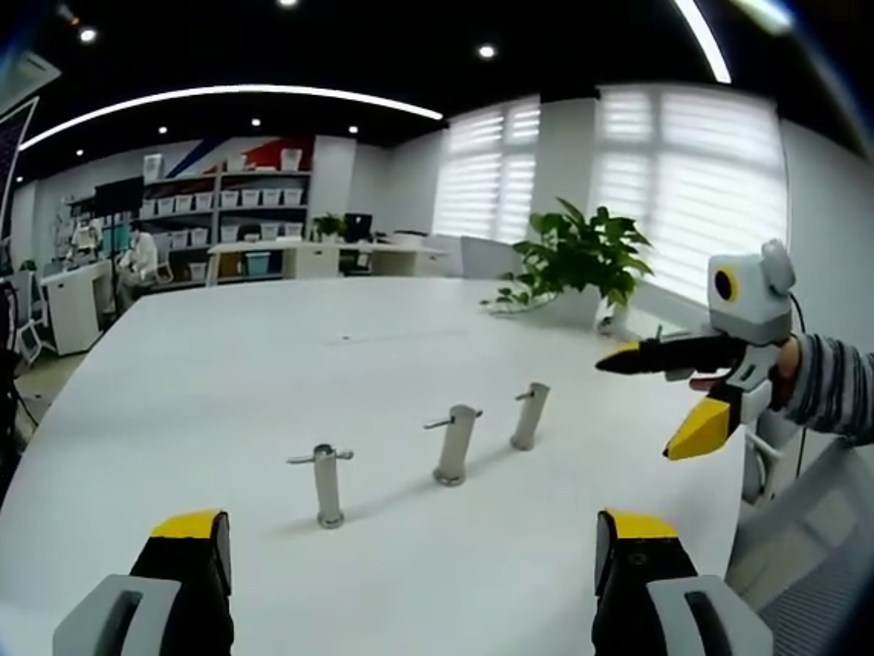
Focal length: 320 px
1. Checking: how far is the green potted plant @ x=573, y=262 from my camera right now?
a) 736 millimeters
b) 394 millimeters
a) 736 millimeters
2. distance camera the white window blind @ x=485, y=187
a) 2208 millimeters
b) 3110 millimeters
b) 3110 millimeters
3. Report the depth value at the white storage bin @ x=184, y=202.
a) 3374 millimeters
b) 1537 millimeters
a) 3374 millimeters
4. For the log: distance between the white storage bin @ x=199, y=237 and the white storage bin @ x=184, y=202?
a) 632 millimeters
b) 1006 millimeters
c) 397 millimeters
a) 632 millimeters
